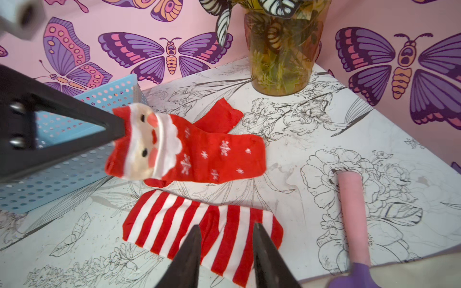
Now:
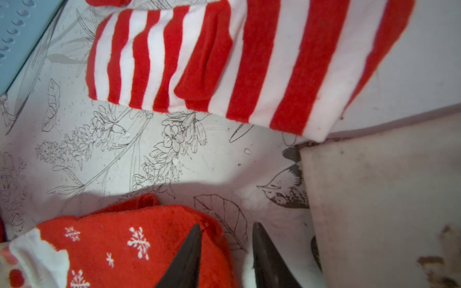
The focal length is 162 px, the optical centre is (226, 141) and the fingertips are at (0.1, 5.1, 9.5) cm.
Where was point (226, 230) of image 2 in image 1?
out of view
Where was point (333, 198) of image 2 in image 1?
out of view
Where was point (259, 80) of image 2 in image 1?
[229, 252]
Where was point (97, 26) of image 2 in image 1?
[143, 193]
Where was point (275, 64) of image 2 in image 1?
[236, 247]
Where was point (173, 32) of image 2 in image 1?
[189, 212]
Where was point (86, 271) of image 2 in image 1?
out of view
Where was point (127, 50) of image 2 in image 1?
[160, 215]
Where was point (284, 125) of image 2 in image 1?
[238, 281]
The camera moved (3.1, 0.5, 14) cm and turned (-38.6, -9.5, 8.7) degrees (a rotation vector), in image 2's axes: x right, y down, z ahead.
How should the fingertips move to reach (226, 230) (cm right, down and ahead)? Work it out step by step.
In image 1: out of view, so can't triangulate
Estimated depth ≈ 11.3 cm
Right of the camera ≈ 0.0 cm
Down from the camera ≈ 5.8 cm
From the fingertips = (right, down, depth) - fingertips = (0.0, 5.8, 11.3) - (0.1, 5.1, 9.5) = (-0.1, 0.7, 1.8) cm
Between the fingers? maybe
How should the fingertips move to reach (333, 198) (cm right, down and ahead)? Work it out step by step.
In image 1: out of view, so can't triangulate
Estimated depth ≈ 8.2 cm
Right of the camera ≈ 5.5 cm
Down from the camera ≈ 2.7 cm
From the fingertips = (right, down, depth) - fingertips = (5.5, 2.7, 8.2) - (0.1, 5.1, 9.5) = (5.4, -2.4, -1.3) cm
Between the fingers? no
